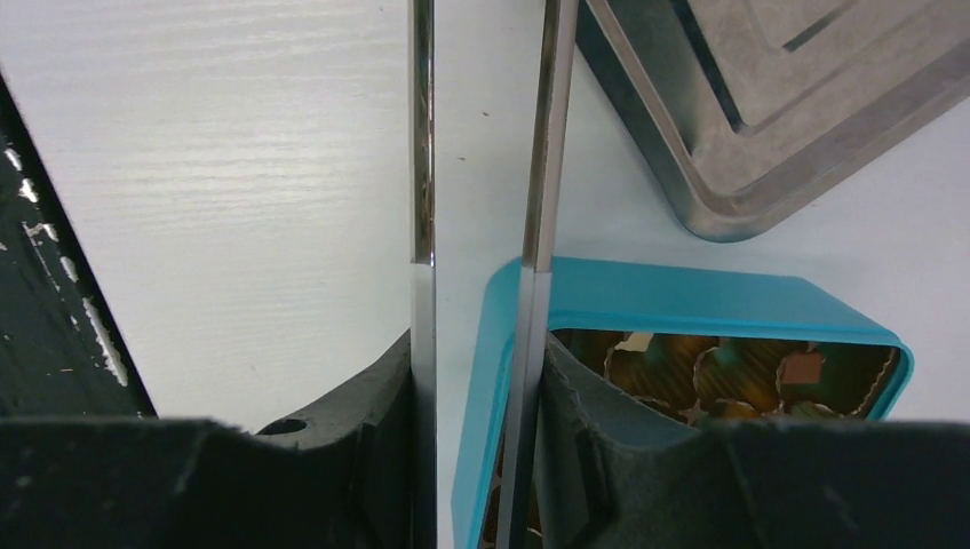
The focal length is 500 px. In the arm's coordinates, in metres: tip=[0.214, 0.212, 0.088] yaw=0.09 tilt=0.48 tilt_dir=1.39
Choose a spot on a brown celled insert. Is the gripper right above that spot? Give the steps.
Brown celled insert: pixel (705, 378)
Spot straight below the gripper: (453, 239)
Gap right in the picture ≈ 0.113 m
Gap up in the picture ≈ -0.061 m
Picture right, in the arm's axes = (cos(yaw), sin(yaw)) = (cos(0.09), sin(0.09)) = (0.996, 0.090)
Picture up, in the arm's axes = (-sin(yaw), cos(yaw)) = (-0.090, 0.996)
Move = gap right × picture right + gap up × picture up = 0.113 × (0.996, 0.090) + (-0.061) × (-0.090, 0.996) = (0.118, -0.051) m
New position = tip + move = (0.214, 0.212) + (0.118, -0.051) = (0.332, 0.161) m
Length of the move = √(0.118² + (-0.051)²) = 0.129 m
Lined up (within 0.02 m)? 0.129 ≥ 0.02, so no
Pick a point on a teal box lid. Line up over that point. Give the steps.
Teal box lid: pixel (611, 296)
Spot straight below the gripper: (453, 239)
Gap right in the picture ≈ 0.059 m
Gap up in the picture ≈ -0.012 m
Picture right, in the arm's axes = (cos(yaw), sin(yaw)) = (cos(0.09), sin(0.09)) = (0.996, 0.090)
Picture up, in the arm's axes = (-sin(yaw), cos(yaw)) = (-0.090, 0.996)
Move = gap right × picture right + gap up × picture up = 0.059 × (0.996, 0.090) + (-0.012) × (-0.090, 0.996) = (0.060, -0.007) m
New position = tip + move = (0.214, 0.212) + (0.060, -0.007) = (0.274, 0.205) m
Length of the move = √(0.060² + (-0.007)²) = 0.060 m
Lined up before moving (within 0.02 m)? 0.060 ≥ 0.02, so no
